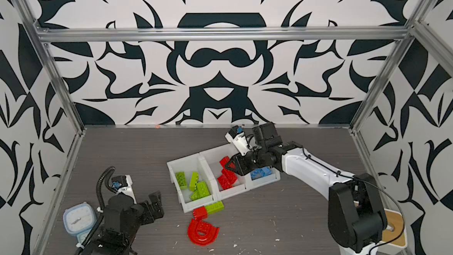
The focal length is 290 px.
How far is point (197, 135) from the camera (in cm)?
127.6
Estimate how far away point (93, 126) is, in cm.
127.9
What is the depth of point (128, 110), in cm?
122.9
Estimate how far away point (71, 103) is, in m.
1.177
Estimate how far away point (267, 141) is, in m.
0.800
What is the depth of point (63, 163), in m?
1.180
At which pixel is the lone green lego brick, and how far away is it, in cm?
(180, 176), 104.4 cm
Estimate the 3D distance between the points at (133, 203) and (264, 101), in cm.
76.5
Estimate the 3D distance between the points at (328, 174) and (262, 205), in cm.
41.4
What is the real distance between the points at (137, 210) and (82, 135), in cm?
71.6
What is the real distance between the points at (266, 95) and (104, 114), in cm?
68.3
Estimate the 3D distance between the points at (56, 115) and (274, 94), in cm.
85.8
